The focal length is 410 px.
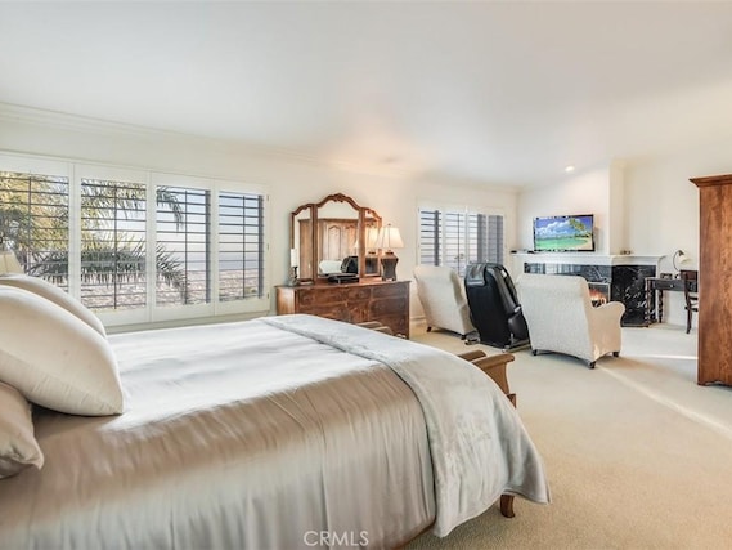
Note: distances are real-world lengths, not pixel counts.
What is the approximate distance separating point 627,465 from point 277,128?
13.1 feet

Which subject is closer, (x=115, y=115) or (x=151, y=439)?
(x=151, y=439)

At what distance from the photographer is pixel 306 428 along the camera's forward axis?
1.26m

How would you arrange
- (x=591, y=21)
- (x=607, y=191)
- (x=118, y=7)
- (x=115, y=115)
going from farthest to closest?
(x=607, y=191), (x=115, y=115), (x=591, y=21), (x=118, y=7)

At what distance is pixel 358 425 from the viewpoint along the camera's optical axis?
135 cm

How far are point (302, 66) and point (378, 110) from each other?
1.06m

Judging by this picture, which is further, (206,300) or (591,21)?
(206,300)

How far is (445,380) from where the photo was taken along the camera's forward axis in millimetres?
1610

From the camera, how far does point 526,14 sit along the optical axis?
2.80m

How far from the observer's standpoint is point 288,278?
498 cm

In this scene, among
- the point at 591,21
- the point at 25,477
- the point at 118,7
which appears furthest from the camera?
the point at 591,21

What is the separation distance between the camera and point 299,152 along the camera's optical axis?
193 inches

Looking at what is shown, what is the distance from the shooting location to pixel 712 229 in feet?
11.0

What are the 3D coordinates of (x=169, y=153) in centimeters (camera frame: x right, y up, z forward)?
(-199, 122, 414)

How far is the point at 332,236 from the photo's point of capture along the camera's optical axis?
5261mm

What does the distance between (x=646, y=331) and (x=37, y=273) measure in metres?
7.39

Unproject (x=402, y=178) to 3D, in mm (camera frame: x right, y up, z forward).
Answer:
(542, 1452, 6133)

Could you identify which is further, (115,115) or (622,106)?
(622,106)

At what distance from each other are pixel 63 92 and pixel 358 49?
229 cm

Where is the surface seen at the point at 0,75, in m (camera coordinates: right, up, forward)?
(-2.58, 1.41, 2.90)

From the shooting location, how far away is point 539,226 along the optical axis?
7560 millimetres

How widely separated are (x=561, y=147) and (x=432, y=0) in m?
3.92

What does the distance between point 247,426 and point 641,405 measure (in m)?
3.18
